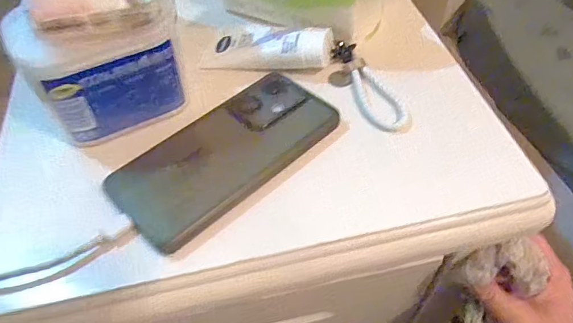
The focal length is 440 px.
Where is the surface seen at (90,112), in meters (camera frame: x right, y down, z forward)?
(-0.139, -0.035, 0.312)

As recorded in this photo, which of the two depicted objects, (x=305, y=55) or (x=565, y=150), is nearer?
(x=305, y=55)

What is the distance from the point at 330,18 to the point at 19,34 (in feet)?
0.787

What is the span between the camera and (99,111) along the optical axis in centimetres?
31.4

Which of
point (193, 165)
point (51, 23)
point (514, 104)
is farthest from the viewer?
point (514, 104)

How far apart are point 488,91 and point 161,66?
0.426 metres

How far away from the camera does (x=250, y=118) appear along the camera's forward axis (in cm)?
33.5

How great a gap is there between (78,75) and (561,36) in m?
0.530

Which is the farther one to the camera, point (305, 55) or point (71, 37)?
point (305, 55)

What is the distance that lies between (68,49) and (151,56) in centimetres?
5.1

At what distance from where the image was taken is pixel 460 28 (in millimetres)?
602

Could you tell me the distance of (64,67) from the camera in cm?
28.3

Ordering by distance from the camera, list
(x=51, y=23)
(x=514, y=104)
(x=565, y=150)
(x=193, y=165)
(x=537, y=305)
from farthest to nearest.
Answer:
(x=514, y=104) > (x=565, y=150) > (x=537, y=305) > (x=193, y=165) > (x=51, y=23)

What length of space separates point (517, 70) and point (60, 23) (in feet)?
1.557

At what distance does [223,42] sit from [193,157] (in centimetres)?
14.1

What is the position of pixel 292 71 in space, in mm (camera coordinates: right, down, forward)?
(5, -76, 369)

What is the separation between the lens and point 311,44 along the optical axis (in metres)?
0.355

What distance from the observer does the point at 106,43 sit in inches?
11.21

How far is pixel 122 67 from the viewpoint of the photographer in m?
0.299

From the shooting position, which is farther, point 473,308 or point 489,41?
point 489,41

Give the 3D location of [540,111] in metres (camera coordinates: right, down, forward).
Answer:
(0.278, -0.055, 0.481)

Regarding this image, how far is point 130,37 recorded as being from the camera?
0.944ft

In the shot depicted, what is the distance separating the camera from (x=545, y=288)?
353 mm
